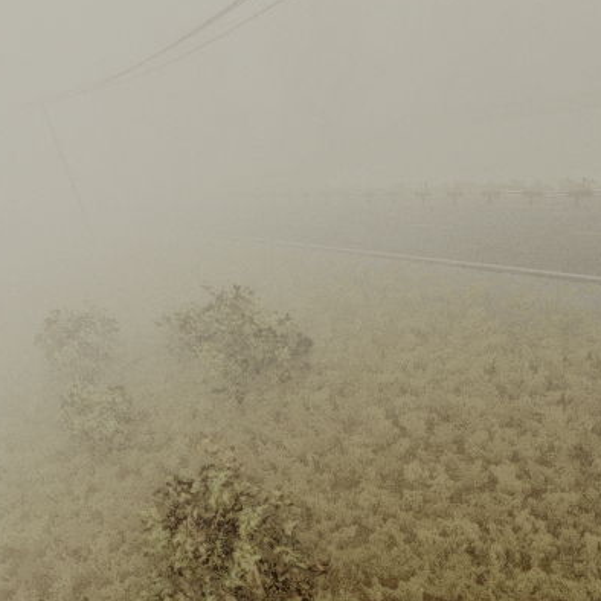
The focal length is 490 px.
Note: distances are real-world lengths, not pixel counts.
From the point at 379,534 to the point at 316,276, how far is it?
48.9 feet

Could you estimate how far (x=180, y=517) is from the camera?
7.36 m

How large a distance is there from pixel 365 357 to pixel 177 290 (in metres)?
12.6

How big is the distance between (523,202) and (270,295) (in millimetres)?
14562

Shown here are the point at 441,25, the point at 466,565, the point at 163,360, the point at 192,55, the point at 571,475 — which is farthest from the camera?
the point at 441,25

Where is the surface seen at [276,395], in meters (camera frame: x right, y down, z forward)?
(-0.74, 2.74, 13.89)

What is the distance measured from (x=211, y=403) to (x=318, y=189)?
98.2 ft

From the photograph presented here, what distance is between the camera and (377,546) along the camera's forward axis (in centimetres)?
943

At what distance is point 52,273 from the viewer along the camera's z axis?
3470cm

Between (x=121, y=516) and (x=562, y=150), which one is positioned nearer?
(x=121, y=516)

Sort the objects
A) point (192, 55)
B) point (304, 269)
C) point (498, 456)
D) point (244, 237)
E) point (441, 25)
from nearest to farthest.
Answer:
point (498, 456) < point (304, 269) < point (244, 237) < point (192, 55) < point (441, 25)

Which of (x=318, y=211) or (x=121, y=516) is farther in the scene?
(x=318, y=211)

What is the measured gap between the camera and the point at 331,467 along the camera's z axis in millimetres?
11767

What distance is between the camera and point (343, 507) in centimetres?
1005

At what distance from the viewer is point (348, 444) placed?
12019 mm

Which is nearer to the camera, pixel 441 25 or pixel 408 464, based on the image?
pixel 408 464

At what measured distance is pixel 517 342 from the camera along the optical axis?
1550cm

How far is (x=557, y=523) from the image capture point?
950 cm

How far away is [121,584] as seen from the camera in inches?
347
